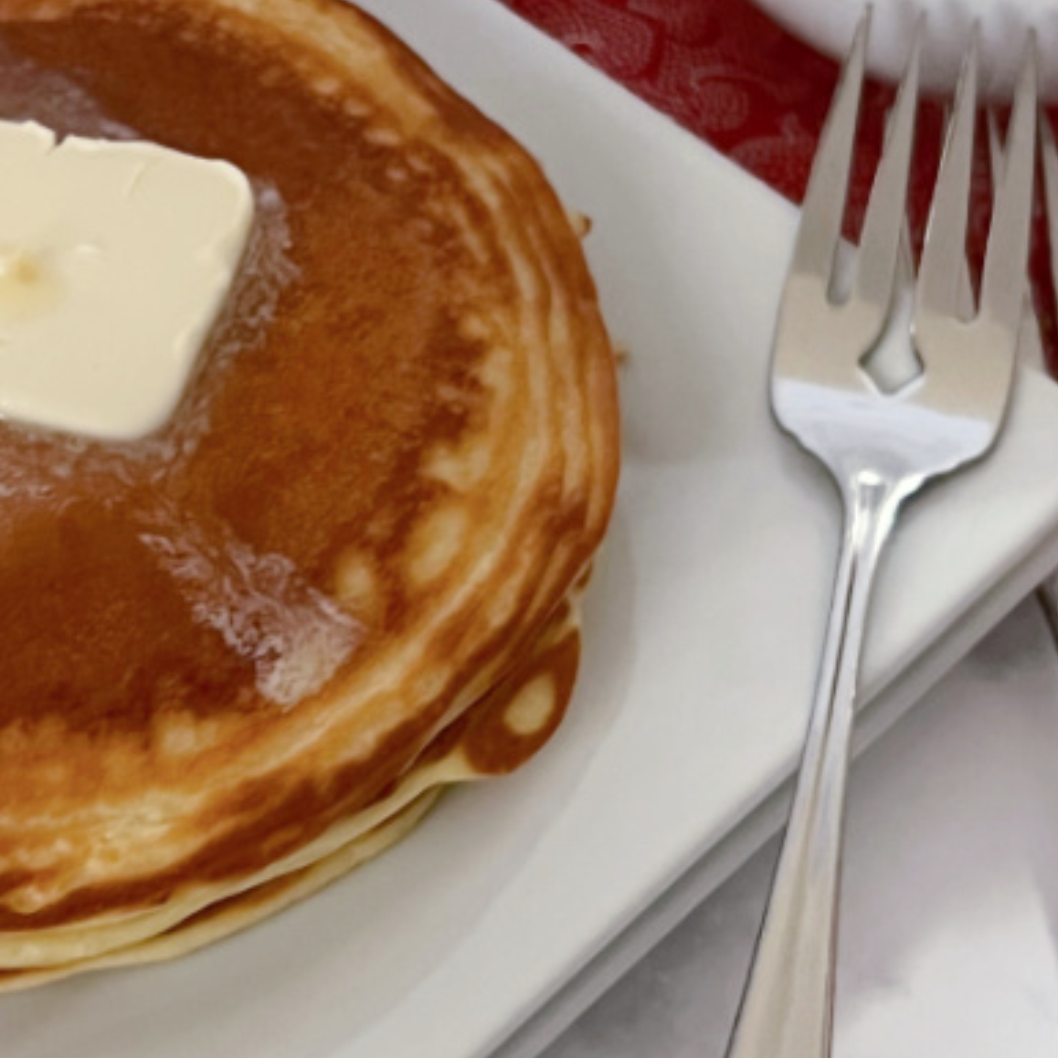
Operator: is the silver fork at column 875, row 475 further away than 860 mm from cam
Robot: no
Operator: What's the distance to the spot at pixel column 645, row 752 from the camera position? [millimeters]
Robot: 408
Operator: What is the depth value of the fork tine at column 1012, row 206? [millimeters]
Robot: 446
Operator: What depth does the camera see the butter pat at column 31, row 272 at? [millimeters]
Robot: 411
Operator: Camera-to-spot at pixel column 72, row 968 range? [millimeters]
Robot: 394
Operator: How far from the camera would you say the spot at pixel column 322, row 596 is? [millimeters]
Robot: 404
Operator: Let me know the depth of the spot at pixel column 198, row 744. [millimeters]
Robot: 394
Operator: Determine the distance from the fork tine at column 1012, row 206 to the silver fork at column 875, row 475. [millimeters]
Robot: 46
